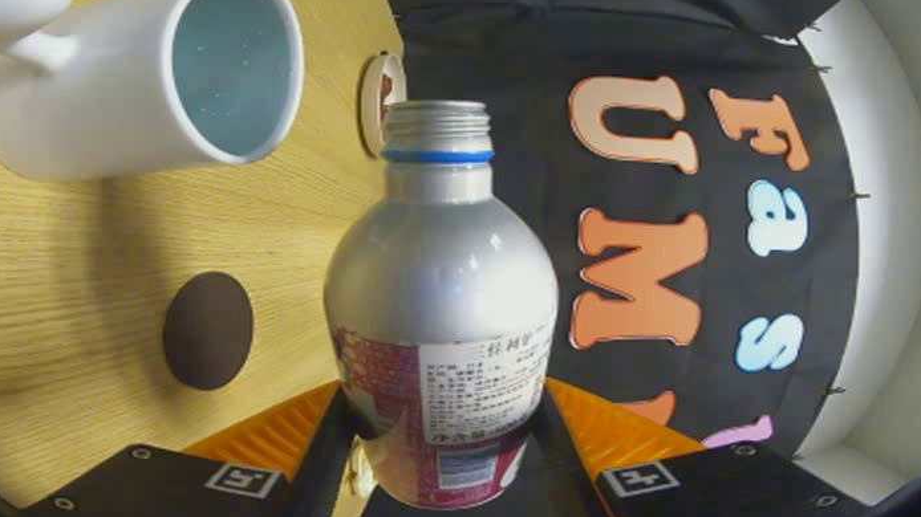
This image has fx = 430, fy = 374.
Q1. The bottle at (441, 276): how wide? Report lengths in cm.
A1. 6.2

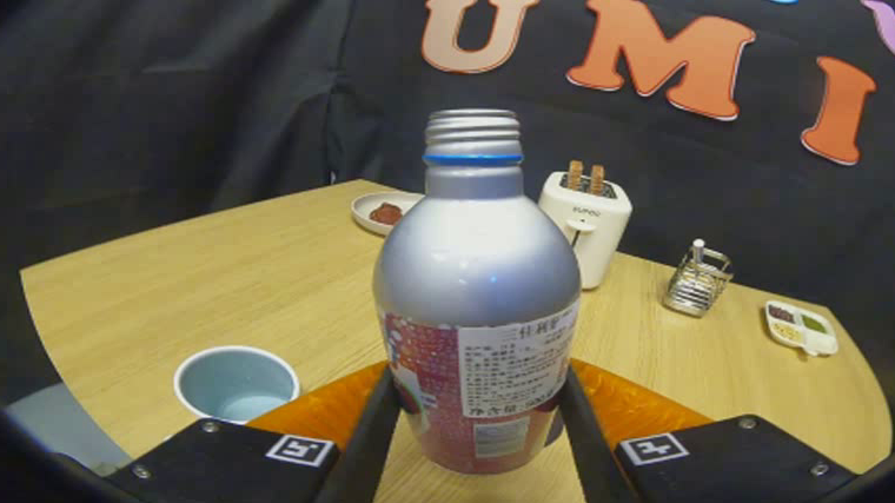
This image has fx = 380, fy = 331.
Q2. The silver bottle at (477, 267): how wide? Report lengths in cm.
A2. 6.1

